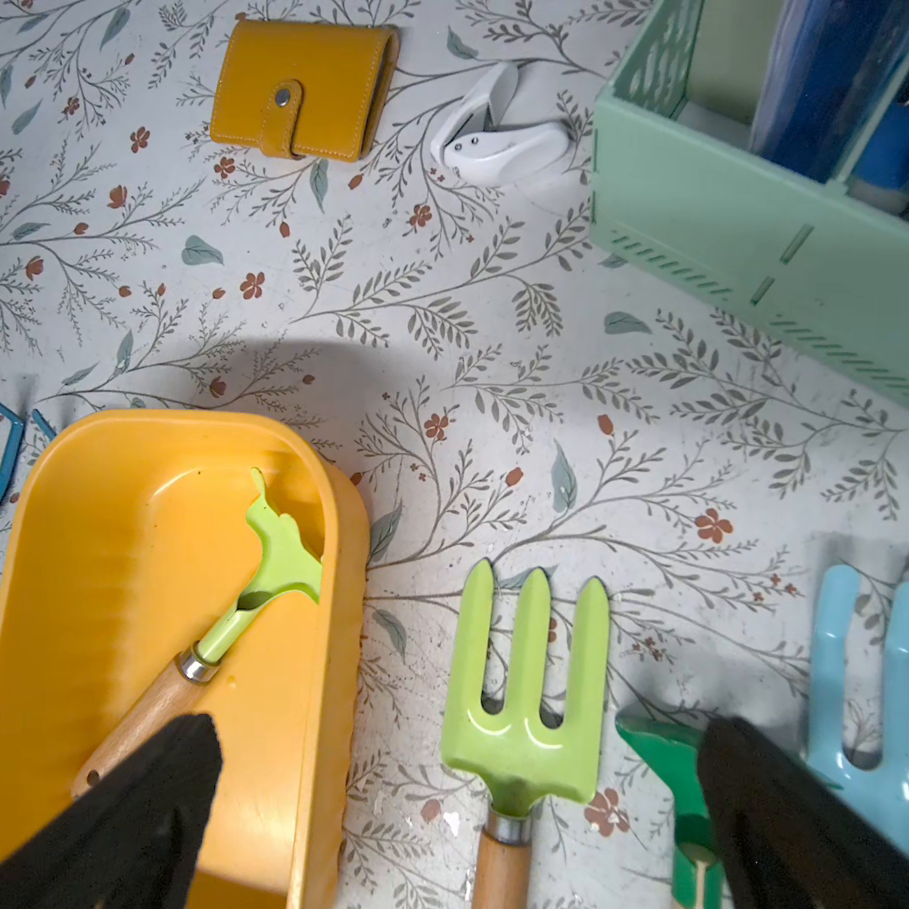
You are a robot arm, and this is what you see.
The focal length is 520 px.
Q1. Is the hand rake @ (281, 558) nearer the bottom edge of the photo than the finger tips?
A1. No.

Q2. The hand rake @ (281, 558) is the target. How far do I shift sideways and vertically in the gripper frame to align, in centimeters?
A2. 10.0 centimeters to the left, then 8.1 centimeters down.

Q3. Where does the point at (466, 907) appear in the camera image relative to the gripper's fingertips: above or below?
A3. Below.

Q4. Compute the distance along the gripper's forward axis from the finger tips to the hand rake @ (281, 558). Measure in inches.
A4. 6.2 inches.

